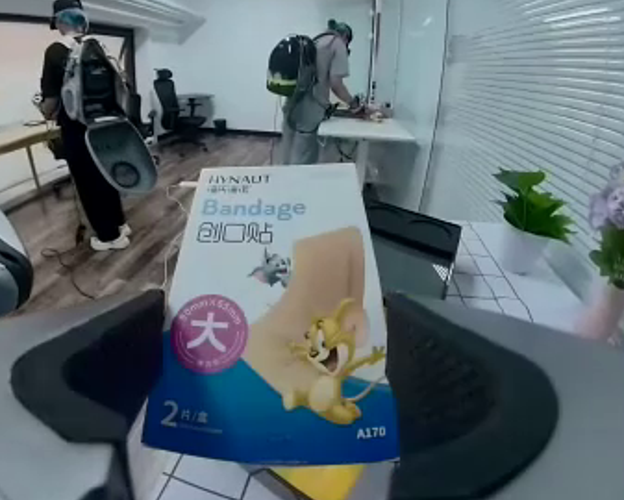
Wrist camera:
depth to point (339, 350) (m): 0.10
less depth (point (326, 102) vs point (447, 152)): point (447, 152)
point (391, 182) camera distance (m): 2.26
camera-to-point (404, 84) distance (m): 1.82
range point (447, 152) to point (339, 350) (m): 1.33
distant one of point (286, 386), point (404, 75): point (404, 75)
